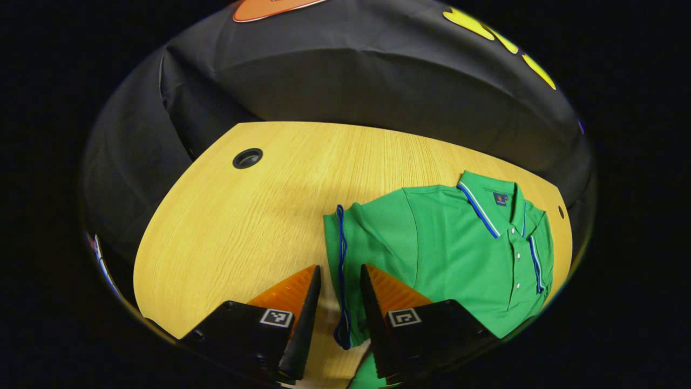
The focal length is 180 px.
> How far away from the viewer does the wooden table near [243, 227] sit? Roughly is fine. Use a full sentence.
The wooden table near [243, 227] sits 166 millimeters from the camera.
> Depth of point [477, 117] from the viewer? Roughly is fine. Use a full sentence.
From the look of it, point [477, 117] is 219 millimeters from the camera.
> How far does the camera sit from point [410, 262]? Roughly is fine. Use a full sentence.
Seen from the camera, point [410, 262] lies at a depth of 144 millimeters.
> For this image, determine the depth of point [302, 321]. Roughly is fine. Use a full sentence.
In this image, the depth of point [302, 321] is roughly 65 millimeters.
